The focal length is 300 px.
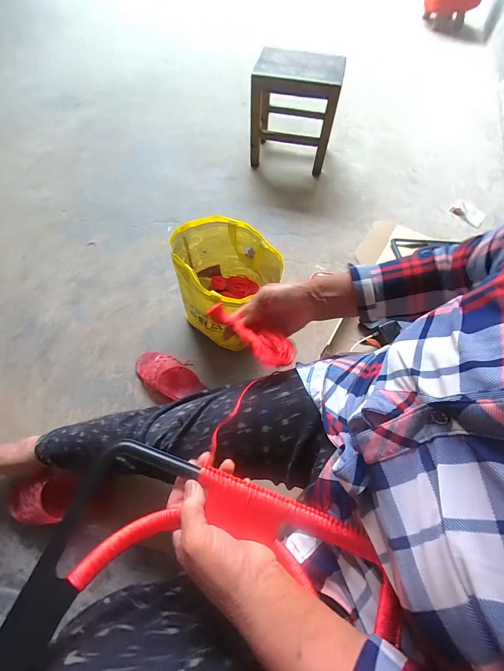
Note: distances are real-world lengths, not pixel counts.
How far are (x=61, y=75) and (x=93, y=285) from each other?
1087 millimetres

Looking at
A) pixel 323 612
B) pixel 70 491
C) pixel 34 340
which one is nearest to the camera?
pixel 323 612

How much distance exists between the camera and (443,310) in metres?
0.28

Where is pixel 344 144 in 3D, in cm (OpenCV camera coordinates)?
(36.1, -74.1, 114.7)

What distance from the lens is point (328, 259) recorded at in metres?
0.93

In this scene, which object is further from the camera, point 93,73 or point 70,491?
point 93,73

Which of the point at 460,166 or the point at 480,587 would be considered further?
the point at 460,166

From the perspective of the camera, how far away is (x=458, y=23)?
4.508 ft

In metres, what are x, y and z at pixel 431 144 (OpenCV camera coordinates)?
(0.754, -0.803, 1.241)

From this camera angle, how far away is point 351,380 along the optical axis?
15.34 inches

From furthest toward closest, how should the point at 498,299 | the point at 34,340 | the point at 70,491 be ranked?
the point at 34,340 → the point at 70,491 → the point at 498,299

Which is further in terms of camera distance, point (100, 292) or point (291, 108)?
point (291, 108)

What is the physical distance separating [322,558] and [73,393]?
72.4 cm

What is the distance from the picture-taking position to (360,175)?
3.428 ft

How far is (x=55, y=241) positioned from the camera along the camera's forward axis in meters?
1.03

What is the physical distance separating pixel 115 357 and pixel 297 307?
586 mm

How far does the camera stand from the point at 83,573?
0.27 metres

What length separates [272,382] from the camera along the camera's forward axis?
450 millimetres

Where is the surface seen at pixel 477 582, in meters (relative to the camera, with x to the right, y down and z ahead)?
(0.137, 0.150, 0.179)

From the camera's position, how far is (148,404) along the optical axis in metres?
0.77

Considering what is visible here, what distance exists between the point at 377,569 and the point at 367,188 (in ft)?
3.53

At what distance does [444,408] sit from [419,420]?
2.3cm

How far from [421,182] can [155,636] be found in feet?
4.50
